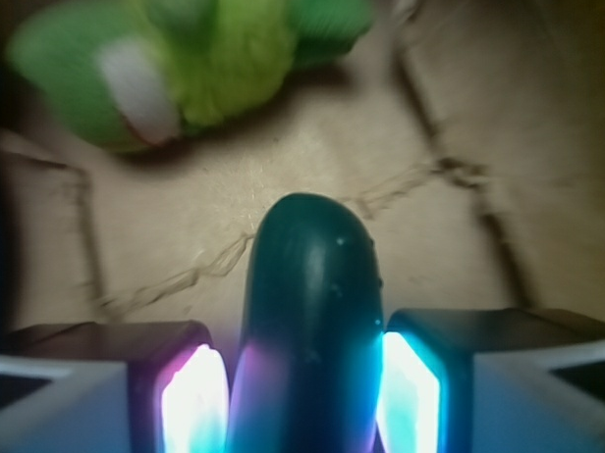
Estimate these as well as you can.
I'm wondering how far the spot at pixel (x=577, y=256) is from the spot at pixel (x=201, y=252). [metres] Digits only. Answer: 0.102
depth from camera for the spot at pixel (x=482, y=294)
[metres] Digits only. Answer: 0.086
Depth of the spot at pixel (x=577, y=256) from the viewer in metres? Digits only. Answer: 0.085
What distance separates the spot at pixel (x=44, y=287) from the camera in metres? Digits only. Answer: 0.081
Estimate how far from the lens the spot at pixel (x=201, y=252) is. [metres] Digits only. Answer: 0.086
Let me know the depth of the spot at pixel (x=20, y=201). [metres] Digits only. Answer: 0.083
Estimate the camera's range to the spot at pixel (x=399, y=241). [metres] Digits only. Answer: 0.089
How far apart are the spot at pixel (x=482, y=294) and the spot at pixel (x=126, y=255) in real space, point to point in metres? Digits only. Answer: 0.096
